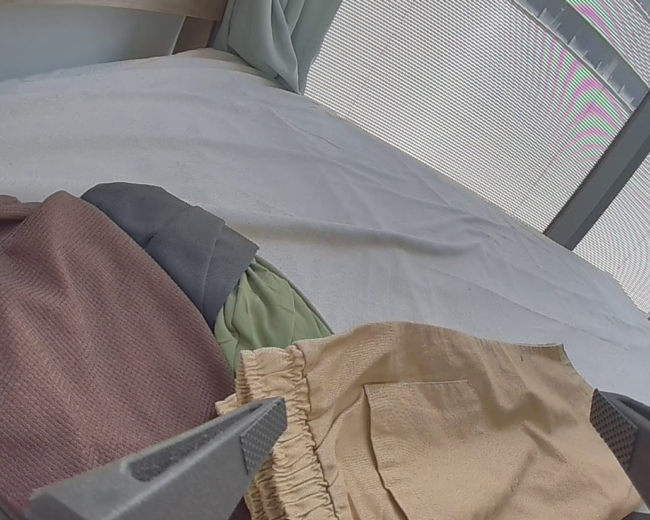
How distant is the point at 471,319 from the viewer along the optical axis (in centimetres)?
41.5

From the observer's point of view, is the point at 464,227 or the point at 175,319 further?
the point at 464,227

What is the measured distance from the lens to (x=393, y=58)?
3.142ft

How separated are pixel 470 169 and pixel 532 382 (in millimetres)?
1049

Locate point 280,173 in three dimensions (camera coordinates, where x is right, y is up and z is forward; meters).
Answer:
(-0.071, 0.131, 0.502)

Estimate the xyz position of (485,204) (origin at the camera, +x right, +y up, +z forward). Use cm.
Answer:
(54.7, 19.3, 102.1)

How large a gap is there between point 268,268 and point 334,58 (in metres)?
0.948

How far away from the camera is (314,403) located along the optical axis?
0.559ft

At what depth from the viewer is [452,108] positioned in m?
1.032

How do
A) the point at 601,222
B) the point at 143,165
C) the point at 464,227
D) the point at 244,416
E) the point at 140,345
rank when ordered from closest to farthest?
1. the point at 244,416
2. the point at 140,345
3. the point at 143,165
4. the point at 464,227
5. the point at 601,222

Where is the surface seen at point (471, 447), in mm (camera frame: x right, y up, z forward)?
(106, -153, 221)

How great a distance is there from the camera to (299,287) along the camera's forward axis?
13.34 inches

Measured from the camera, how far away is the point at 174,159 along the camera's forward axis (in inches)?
15.82

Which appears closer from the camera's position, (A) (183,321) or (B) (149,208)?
(A) (183,321)

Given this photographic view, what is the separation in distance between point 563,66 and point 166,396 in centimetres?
142.3

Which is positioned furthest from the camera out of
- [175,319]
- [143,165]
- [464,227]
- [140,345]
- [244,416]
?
[464,227]

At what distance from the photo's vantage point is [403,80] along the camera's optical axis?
997 mm

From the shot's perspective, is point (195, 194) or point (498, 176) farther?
point (498, 176)

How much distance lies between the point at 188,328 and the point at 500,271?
0.585 metres

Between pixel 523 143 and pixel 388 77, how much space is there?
1.957ft

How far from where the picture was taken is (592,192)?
107.9 centimetres

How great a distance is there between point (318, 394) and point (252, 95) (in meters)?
0.761

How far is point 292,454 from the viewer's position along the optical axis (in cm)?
14.9
